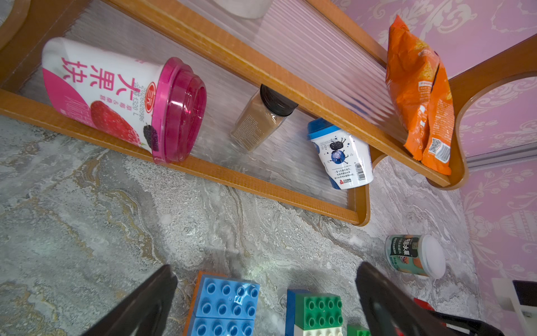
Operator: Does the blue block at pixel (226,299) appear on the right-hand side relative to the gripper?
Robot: no
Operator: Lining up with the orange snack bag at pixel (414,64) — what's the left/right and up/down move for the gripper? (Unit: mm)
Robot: 156mm right; 87mm up
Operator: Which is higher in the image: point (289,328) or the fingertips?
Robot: the fingertips
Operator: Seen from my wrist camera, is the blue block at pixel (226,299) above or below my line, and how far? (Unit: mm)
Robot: 115mm down
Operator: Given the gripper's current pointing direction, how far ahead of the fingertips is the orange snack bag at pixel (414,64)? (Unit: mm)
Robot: ~159mm
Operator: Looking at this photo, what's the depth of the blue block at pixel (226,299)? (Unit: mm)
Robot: ~194mm
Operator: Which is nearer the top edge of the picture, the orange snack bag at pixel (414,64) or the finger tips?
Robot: the orange snack bag at pixel (414,64)
